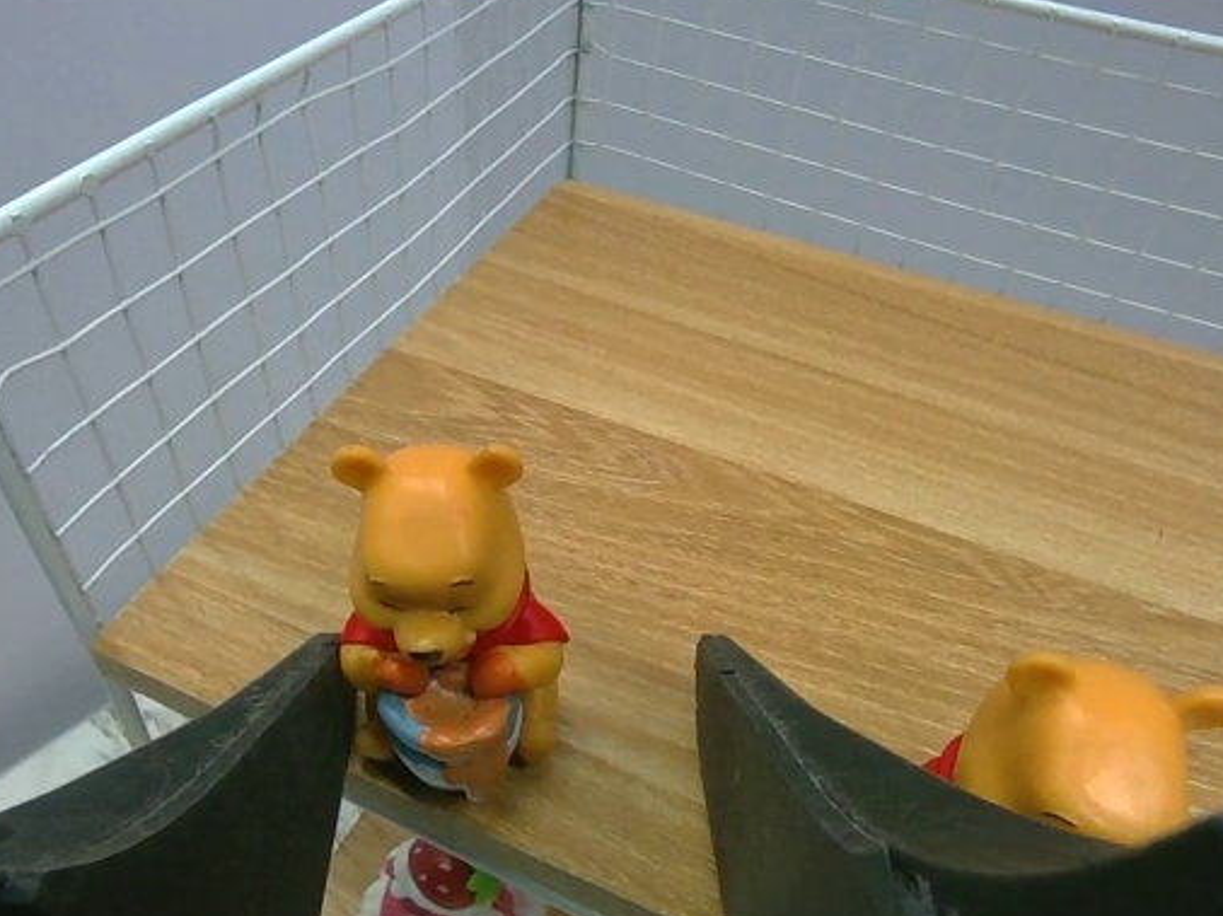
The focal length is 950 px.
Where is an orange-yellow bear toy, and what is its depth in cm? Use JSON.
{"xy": [448, 644], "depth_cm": 11.7}
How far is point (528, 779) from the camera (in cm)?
14.2
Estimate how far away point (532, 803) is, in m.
0.140
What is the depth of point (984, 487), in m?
0.195
